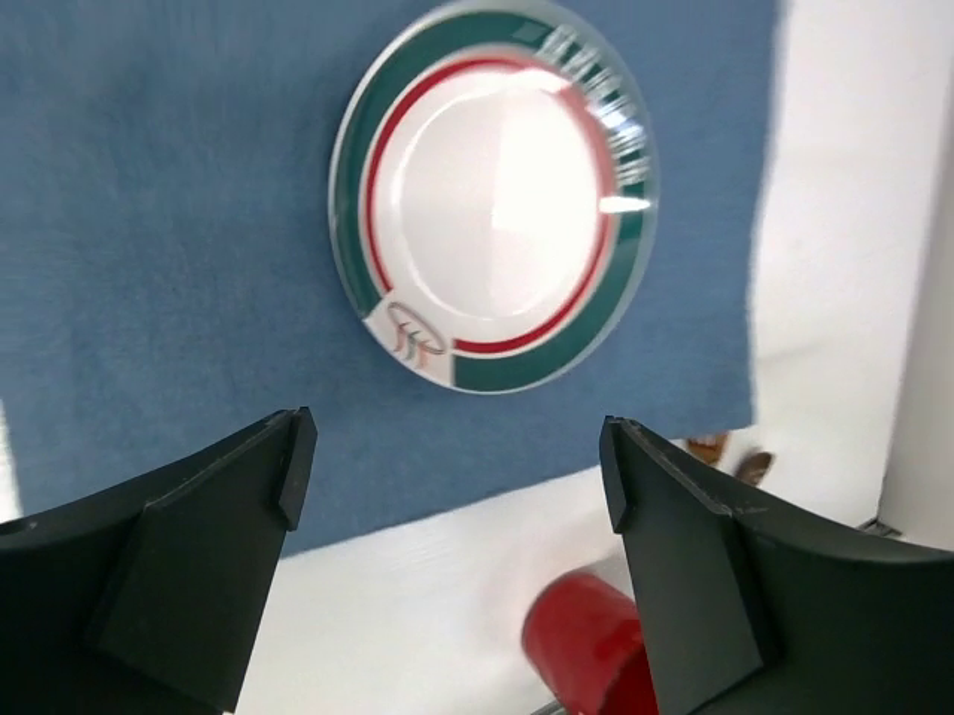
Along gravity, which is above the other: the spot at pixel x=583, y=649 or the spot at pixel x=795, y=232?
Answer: spot at pixel x=583, y=649
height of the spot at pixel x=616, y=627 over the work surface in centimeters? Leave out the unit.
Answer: 6
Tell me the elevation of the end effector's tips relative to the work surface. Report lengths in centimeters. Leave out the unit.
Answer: 16
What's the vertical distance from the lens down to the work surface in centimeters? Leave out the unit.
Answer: 29
